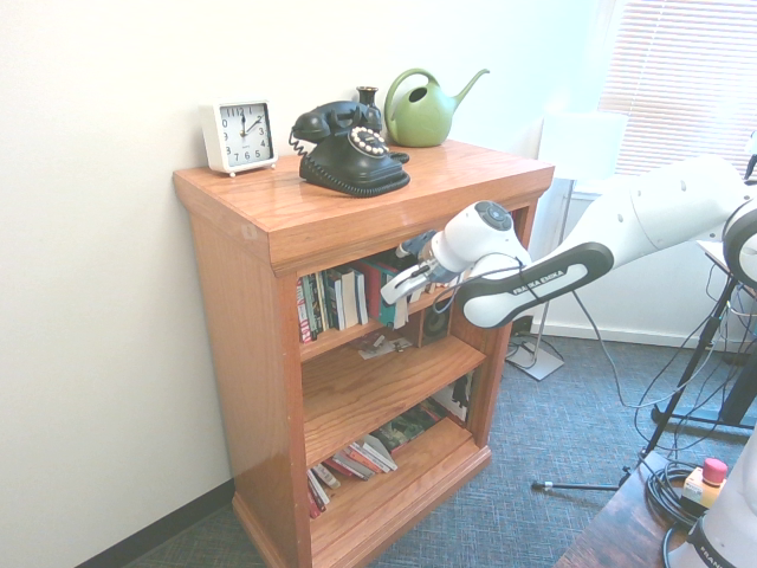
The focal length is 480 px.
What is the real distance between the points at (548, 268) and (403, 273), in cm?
27.0
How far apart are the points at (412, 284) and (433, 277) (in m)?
0.047
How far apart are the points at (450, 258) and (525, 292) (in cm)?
16.6
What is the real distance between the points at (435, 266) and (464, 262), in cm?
5.4
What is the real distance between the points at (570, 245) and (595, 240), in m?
0.034
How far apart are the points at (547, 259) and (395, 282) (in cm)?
28.3
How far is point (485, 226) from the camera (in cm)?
78.4
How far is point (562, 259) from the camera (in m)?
0.686
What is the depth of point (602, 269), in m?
0.672
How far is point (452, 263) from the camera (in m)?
0.857
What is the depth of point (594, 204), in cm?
70.7
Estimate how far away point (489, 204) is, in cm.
80.9
